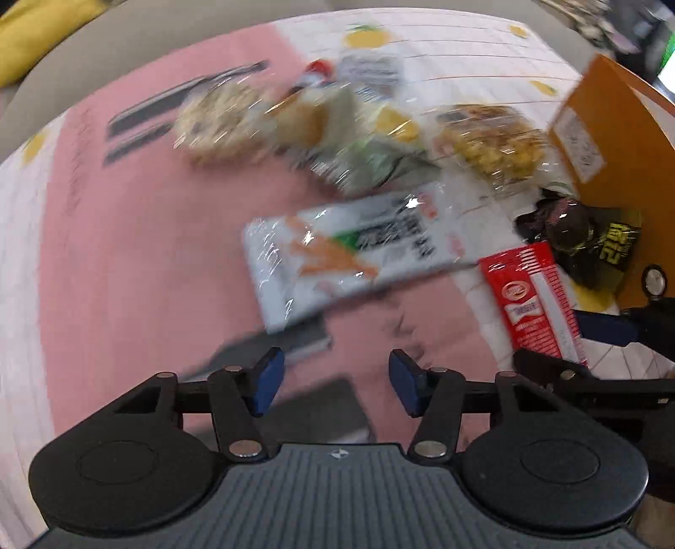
[INFO] pixel (560, 169) depth: 226 millimeters
[INFO] pixel (152, 202) distance to camera: 199 millimeters
[INFO] camera-to-pixel (362, 117) distance: 159 millimeters
[INFO] deeper of pixel (121, 124) and pixel (139, 340): Pixel (121, 124)
[INFO] Distance (pixel (244, 102), pixel (362, 117)): 108 millimeters
[INFO] nearer the camera, pixel (352, 143) or pixel (244, 102): Pixel (352, 143)
[INFO] distance from pixel (352, 143) to pixel (139, 340): 172 millimeters
[INFO] measured distance pixel (121, 124) to pixel (560, 169): 428 millimeters
